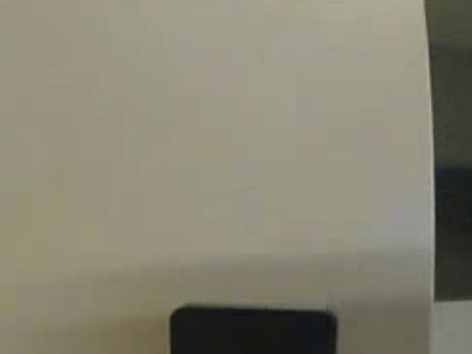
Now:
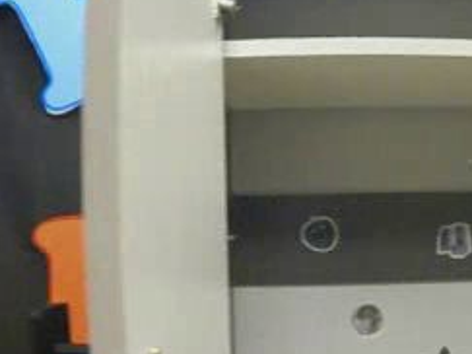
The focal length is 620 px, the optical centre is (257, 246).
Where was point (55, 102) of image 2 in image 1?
out of view
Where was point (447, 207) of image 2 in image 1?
hidden
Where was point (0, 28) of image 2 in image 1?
out of view
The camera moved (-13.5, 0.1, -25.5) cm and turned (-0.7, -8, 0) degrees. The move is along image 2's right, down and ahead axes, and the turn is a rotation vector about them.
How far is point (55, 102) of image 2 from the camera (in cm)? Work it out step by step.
Match in image 1: out of view, so can't triangulate
Depth ≈ 93.9 cm
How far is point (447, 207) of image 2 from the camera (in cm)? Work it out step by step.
Match in image 1: hidden, so can't triangulate
Depth ≈ 74.5 cm
